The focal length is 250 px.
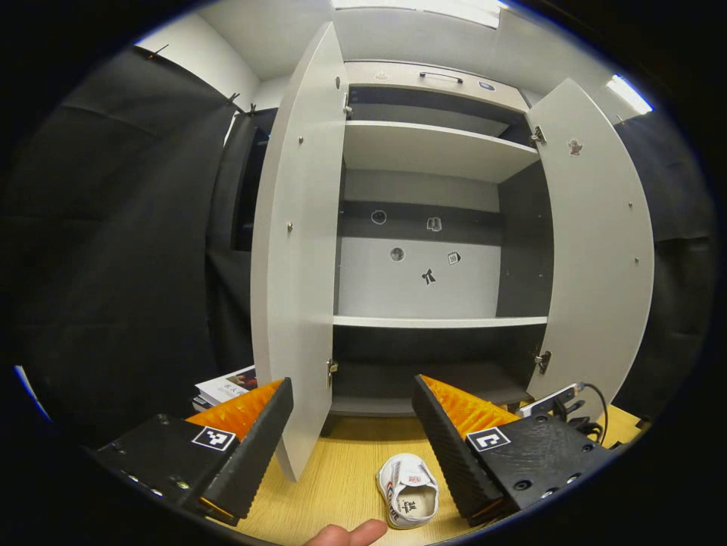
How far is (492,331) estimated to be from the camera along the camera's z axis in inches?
24.33

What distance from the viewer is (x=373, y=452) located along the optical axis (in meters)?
0.369

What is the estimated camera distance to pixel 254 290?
155mm

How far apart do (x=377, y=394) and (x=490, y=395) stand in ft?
0.809

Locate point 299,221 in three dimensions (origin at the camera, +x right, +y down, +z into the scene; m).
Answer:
(-0.060, -0.054, 0.216)

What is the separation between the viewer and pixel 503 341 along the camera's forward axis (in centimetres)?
57.5

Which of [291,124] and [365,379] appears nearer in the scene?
[291,124]

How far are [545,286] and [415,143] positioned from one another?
476mm

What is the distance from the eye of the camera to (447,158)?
20.96 inches

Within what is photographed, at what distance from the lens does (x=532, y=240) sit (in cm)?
48.7

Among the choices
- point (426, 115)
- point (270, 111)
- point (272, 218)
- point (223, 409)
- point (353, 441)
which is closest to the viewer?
point (223, 409)

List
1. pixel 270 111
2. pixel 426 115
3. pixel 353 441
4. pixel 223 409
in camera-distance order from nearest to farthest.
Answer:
pixel 223 409, pixel 353 441, pixel 426 115, pixel 270 111

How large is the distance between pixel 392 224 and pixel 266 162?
0.527 meters

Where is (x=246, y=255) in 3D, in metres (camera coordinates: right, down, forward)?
(-0.397, -0.069, 0.753)

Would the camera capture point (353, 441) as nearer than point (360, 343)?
Yes

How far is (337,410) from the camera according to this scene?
377mm

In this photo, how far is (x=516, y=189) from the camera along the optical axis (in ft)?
1.762

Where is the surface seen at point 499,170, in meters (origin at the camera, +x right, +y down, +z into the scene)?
(0.379, -0.324, 0.541)

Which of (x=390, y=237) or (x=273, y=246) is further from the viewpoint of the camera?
(x=390, y=237)

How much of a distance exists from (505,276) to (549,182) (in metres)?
0.336

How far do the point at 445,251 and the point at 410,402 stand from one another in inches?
17.77

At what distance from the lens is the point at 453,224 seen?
64.8 centimetres

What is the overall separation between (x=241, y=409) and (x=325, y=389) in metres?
0.287
